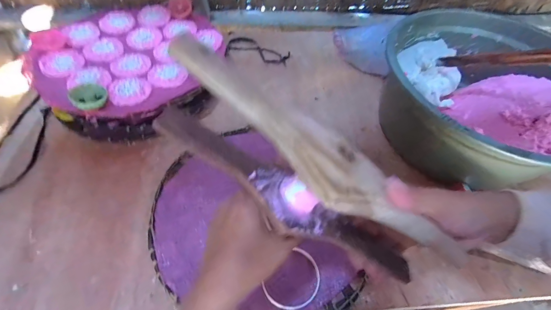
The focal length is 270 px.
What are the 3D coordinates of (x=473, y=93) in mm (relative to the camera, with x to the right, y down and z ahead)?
(406, -126, 552)

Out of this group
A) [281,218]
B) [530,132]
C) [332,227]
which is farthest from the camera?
[530,132]

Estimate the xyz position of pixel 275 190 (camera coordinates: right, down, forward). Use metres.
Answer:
(0.000, 0.031, 0.236)

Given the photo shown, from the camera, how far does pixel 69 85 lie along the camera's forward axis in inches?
21.10

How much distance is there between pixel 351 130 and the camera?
0.623 meters

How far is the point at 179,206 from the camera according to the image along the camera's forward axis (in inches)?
18.90

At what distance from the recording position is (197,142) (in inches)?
8.61

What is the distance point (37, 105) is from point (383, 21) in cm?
104.7

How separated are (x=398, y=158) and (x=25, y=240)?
0.687 m

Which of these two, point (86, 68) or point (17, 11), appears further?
point (17, 11)

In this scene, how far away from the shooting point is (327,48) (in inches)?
29.99

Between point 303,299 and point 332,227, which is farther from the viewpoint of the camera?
point 303,299

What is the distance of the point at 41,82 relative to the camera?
0.532 metres

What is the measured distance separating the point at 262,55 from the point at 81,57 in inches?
16.67

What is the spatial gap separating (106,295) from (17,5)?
3.325ft

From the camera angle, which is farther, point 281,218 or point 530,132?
point 530,132

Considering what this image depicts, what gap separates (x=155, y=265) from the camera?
416mm

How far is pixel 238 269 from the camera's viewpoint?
22.2 centimetres

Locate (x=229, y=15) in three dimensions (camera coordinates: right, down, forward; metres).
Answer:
(-0.150, -0.458, 0.884)

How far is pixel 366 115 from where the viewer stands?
2.120 ft

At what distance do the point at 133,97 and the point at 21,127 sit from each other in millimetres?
260

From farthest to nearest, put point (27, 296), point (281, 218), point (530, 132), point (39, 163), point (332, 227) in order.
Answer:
point (39, 163) > point (530, 132) > point (27, 296) > point (332, 227) > point (281, 218)

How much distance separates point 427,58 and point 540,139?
24.4cm
